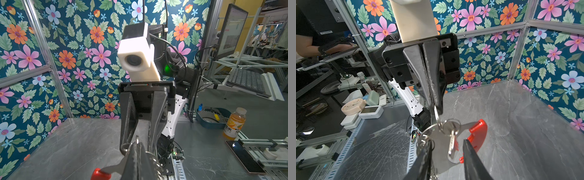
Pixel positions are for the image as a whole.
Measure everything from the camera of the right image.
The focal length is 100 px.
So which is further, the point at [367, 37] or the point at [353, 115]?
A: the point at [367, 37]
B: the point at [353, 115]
B
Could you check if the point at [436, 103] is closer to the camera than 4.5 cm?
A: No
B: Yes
A
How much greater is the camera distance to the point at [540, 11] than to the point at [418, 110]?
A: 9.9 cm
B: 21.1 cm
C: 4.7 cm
A
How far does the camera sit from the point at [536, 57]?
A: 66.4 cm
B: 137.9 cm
A
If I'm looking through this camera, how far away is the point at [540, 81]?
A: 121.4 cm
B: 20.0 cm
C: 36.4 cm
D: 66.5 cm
D
